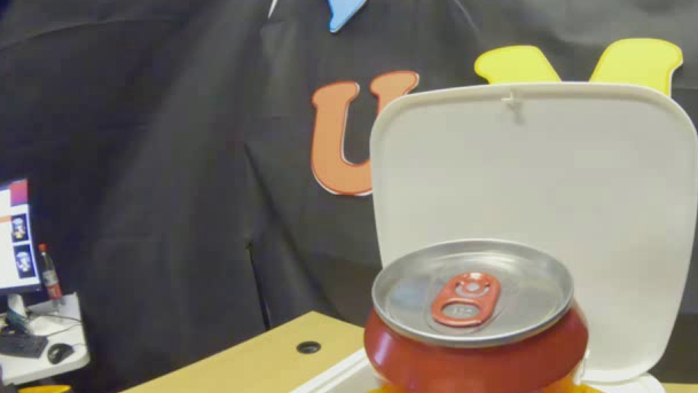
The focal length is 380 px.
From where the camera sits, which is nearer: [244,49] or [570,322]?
[570,322]

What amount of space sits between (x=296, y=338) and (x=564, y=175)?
76.9 cm

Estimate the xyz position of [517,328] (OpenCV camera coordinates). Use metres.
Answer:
(0.037, 0.035, 0.072)

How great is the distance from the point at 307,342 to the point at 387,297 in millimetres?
757

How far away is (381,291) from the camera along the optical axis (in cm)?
9.8

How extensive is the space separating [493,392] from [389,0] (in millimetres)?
877

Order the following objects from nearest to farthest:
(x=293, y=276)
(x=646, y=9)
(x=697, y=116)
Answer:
(x=697, y=116) < (x=646, y=9) < (x=293, y=276)

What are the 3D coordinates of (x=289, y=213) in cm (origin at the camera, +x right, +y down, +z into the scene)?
(-16.1, 4.8, 97.0)

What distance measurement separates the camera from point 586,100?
0.14 m

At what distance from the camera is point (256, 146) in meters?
1.05

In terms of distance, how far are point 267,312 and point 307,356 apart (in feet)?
1.50

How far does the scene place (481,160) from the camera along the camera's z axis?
186mm

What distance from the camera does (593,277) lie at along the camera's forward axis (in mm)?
152

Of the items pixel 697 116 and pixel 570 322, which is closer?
pixel 570 322

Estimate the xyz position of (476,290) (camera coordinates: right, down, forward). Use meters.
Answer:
(0.033, 0.028, 0.089)

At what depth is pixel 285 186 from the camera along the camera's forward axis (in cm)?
97.1

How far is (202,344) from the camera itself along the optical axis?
3.245 ft

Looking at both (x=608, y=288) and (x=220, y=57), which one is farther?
(x=220, y=57)

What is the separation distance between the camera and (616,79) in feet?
1.33

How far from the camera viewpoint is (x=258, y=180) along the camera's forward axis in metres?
1.05

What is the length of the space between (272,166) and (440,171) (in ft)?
2.78

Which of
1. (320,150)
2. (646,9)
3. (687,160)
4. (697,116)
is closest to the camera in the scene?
(687,160)

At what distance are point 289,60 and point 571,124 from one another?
0.98 m
